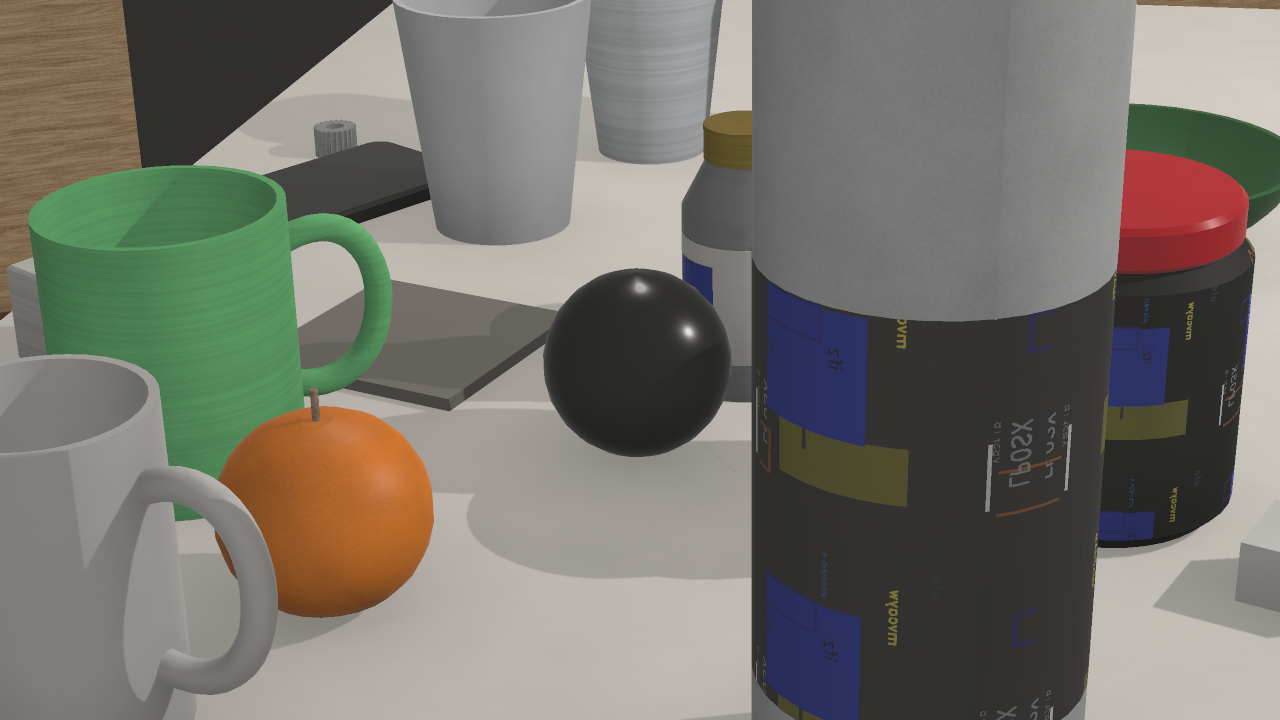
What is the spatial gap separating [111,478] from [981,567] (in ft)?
0.75

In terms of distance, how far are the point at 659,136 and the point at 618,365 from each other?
349mm

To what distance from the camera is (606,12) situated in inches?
41.24

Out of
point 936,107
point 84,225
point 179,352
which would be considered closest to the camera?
point 936,107

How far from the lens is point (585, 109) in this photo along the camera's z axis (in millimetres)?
1167

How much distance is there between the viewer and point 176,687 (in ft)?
1.99

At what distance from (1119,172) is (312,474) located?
0.27 m

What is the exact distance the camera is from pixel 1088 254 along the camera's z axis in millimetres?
499

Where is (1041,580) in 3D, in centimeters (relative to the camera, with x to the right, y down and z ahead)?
(9.6, 5.3, 52.6)

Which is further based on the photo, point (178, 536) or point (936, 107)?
point (178, 536)

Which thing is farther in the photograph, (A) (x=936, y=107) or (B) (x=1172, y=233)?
(B) (x=1172, y=233)

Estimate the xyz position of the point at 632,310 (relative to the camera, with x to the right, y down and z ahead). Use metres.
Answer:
(-0.003, -0.017, 0.748)

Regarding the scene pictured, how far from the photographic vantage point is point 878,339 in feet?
1.63

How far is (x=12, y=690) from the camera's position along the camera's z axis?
0.59 metres

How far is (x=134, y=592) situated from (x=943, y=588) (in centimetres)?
22.1

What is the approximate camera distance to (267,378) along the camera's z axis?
29.30 inches

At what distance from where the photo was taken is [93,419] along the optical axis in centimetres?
62.7
